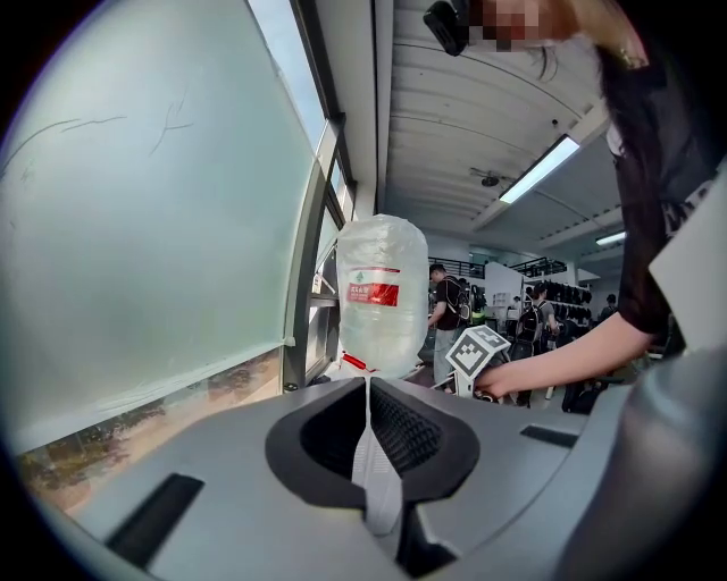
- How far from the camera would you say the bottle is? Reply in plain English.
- The z-distance from the camera to the bottle is 17.6 inches.
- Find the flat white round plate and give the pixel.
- There isn't a flat white round plate in this view.
